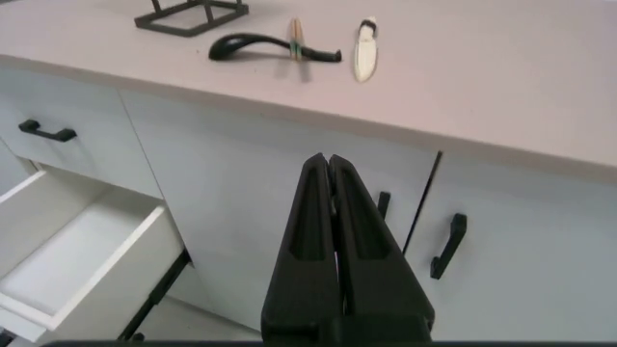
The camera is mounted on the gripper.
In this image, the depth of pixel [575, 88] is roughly 34.4 centimeters.
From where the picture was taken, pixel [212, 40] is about 45.1 centimeters away.
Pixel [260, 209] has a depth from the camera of 45.6 centimeters.
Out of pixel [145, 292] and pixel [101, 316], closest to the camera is pixel [101, 316].
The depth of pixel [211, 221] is 52.6 centimeters.
